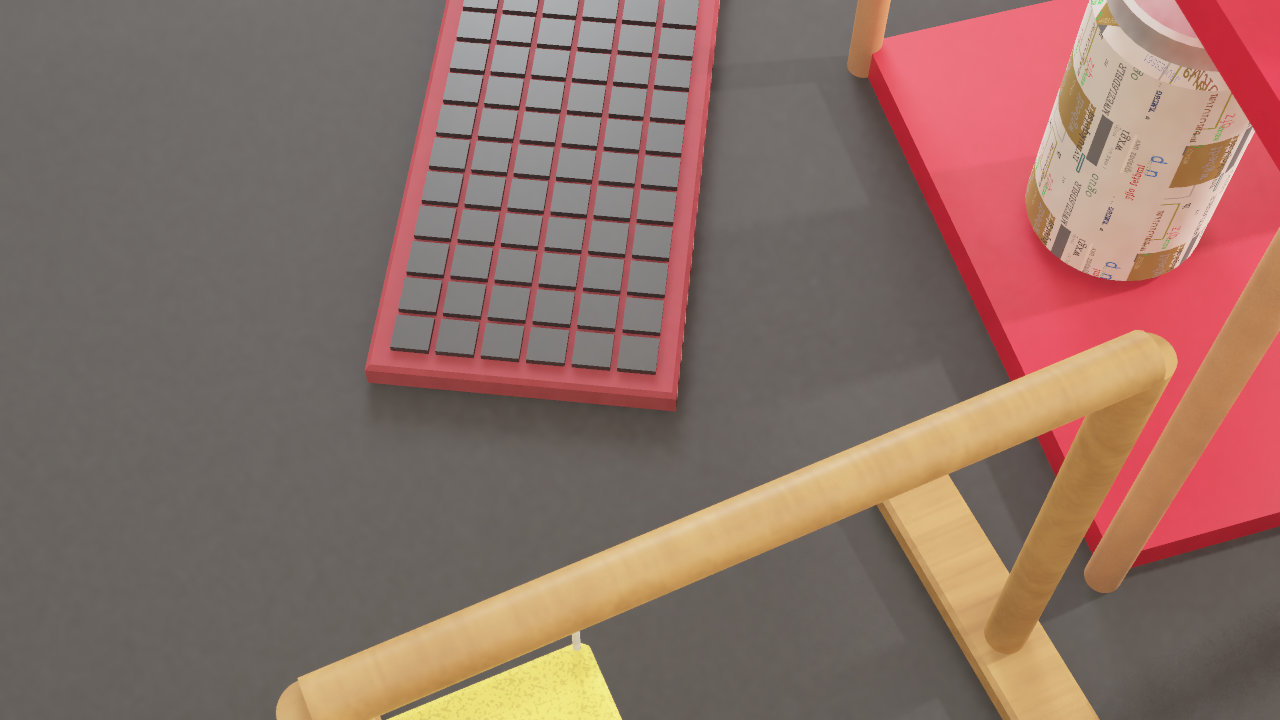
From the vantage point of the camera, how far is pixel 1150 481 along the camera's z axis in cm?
58.0

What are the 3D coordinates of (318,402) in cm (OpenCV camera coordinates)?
(-13.5, 1.8, 69.9)

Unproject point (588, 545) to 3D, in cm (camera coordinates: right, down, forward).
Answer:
(-2.1, 7.4, 66.6)

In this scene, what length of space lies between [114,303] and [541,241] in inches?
7.37

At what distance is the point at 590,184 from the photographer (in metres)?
0.741

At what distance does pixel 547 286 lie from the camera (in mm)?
711

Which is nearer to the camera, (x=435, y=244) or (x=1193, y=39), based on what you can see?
(x=1193, y=39)

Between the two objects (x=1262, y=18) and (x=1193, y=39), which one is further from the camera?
(x=1193, y=39)

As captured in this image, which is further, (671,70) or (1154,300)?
(671,70)

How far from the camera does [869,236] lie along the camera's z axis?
744 millimetres

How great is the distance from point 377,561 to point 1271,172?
426 millimetres

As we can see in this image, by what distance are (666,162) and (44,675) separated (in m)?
0.334

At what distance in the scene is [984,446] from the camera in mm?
441

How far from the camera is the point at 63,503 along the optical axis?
67.5 centimetres

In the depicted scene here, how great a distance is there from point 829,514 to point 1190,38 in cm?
26.1

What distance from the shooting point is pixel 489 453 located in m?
0.687

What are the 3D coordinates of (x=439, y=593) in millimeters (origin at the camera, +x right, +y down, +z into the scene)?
(-79, 92, 655)

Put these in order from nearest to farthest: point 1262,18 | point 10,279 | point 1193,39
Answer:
point 1262,18 → point 1193,39 → point 10,279

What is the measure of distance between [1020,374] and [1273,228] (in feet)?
0.452

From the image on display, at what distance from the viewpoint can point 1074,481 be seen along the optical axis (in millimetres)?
513

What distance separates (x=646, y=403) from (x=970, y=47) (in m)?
0.240

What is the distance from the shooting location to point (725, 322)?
720 millimetres

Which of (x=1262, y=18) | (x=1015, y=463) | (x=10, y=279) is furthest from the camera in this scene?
(x=10, y=279)
